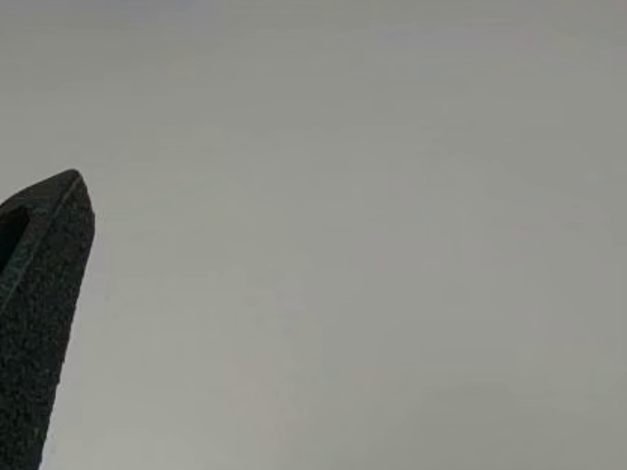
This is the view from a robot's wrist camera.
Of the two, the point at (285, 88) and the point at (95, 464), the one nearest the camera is the point at (95, 464).
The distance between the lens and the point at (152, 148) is three hundred seventy-two millimetres.
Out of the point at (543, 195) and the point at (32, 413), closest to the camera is the point at (32, 413).
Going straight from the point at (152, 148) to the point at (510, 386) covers one hundred seventy-one millimetres.
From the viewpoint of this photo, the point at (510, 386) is two hundred seventy-one millimetres away.
